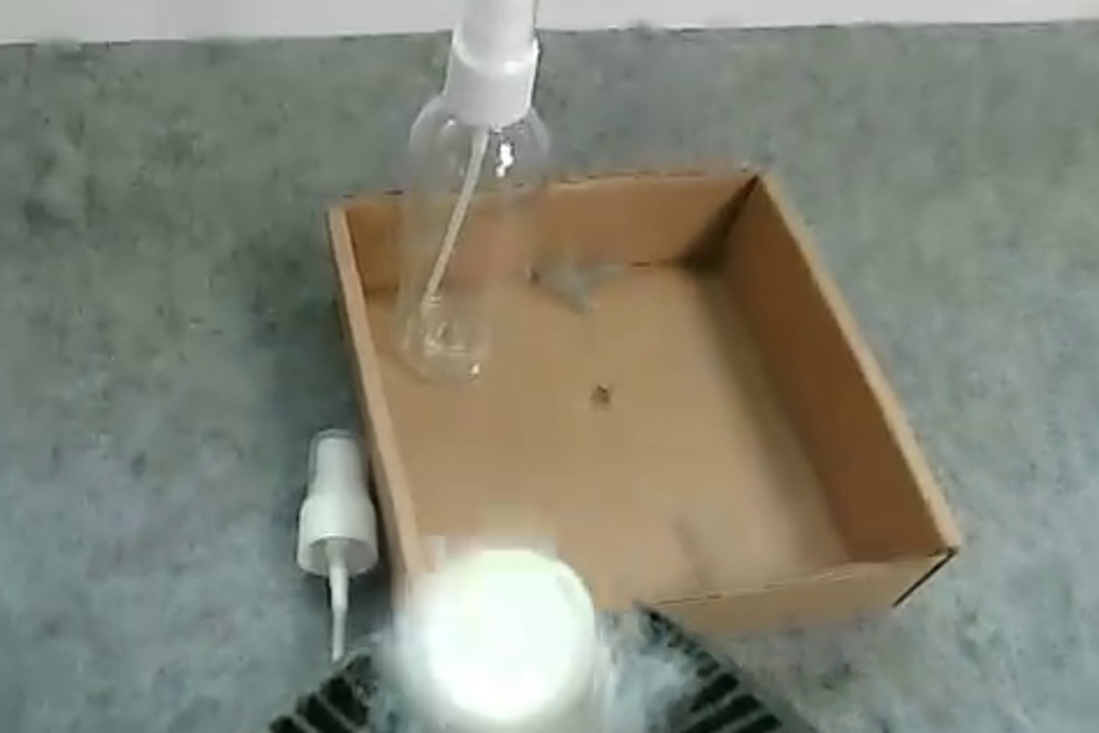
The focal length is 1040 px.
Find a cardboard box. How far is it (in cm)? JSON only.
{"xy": [796, 407], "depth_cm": 42.3}
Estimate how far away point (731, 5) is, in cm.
54.5
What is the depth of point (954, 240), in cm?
48.7
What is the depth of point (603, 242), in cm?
44.8
